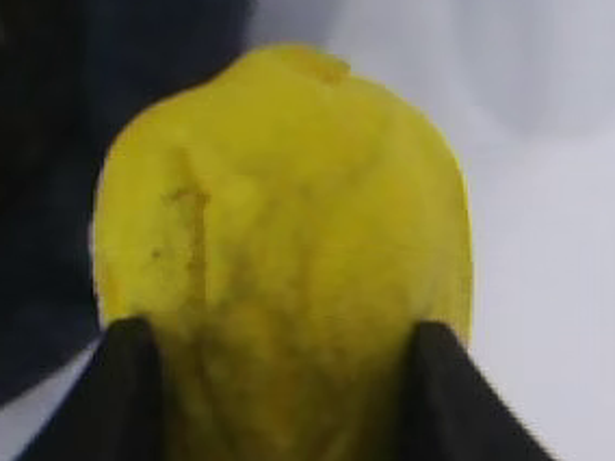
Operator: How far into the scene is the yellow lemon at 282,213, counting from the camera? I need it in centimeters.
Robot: 11 centimeters or so.
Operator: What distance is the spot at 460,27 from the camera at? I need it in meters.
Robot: Its depth is about 0.23 meters.
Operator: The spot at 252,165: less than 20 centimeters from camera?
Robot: yes
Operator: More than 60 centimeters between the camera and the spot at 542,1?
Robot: no
